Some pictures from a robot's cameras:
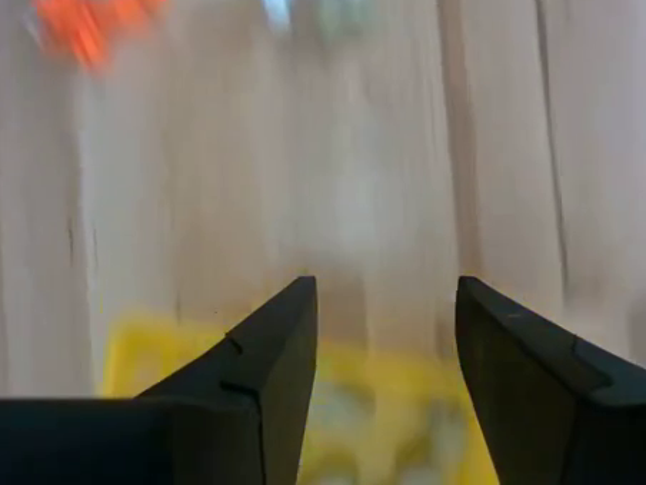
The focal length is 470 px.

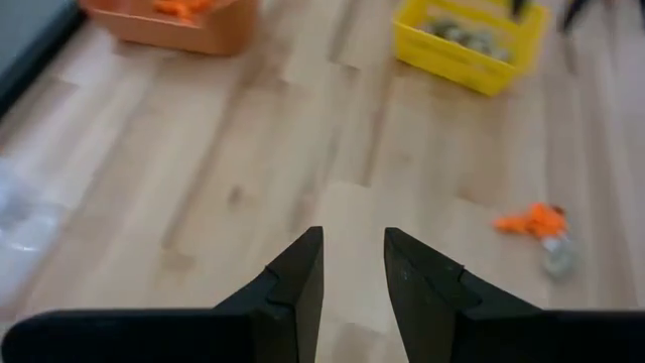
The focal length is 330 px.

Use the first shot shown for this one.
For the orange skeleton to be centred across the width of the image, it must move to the right.
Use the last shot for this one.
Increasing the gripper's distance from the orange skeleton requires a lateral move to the left.
